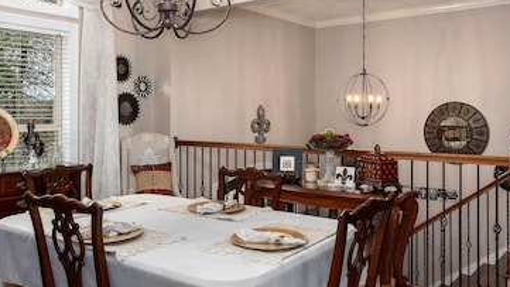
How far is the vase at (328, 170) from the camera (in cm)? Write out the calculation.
Opposite edges: (332, 150), (326, 185)
Real size: about 29.2 cm
Size in the image = sqrt((332 - 326)^2 + (185 - 150)^2) = 36 px
Focal length: about 490 px
Distance = focal length * real size / size in the image = 490 * 29.2 / 36 = 397.4 cm
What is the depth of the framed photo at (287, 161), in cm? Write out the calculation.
Opposite edges: (272, 161), (302, 161)
Real size: about 26.3 cm
Size in the image = 302 - 272 = 30 px
Distance = focal length * real size / size in the image = 490 * 26.3 / 30 = 429.6 cm
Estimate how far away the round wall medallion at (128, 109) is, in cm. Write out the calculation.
Opposite edges: (128, 92), (129, 125)
Real size: about 35.1 cm
Size in the image = sqrt((129 - 128)^2 + (125 - 92)^2) = 33 px
Distance = focal length * real size / size in the image = 490 * 35.1 / 33 = 521.2 cm
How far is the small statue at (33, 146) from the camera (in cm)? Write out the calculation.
Opposite edges: (28, 120), (38, 164)
Real size: about 37.9 cm
Size in the image = sqrt((38 - 28)^2 + (164 - 120)^2) = 45 px
Distance = focal length * real size / size in the image = 490 * 37.9 / 45 = 412.7 cm
